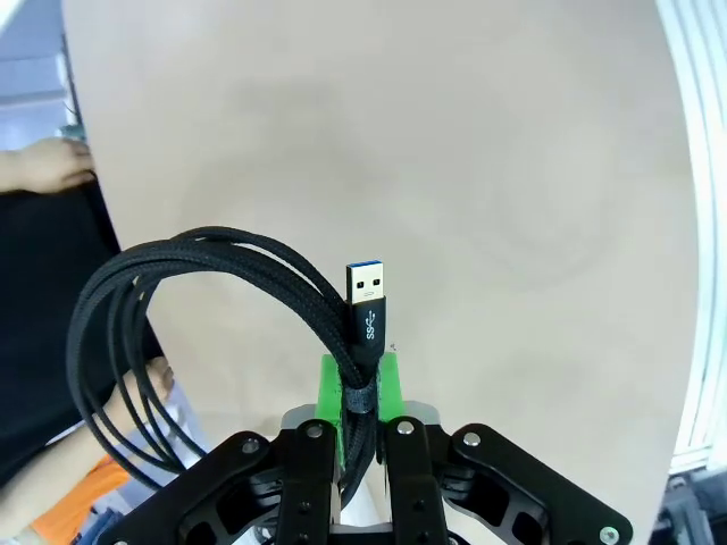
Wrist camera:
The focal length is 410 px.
What width must the gripper clear to close on the blue-tipped USB plug located at (366, 298), in centimetres? Tell me briefly.
Close to 1.2 cm.
what is distance of the blue-tipped USB plug located at (366, 298) to the camera
[centimetres] Tell me briefly.
Looks like 13.0 cm.
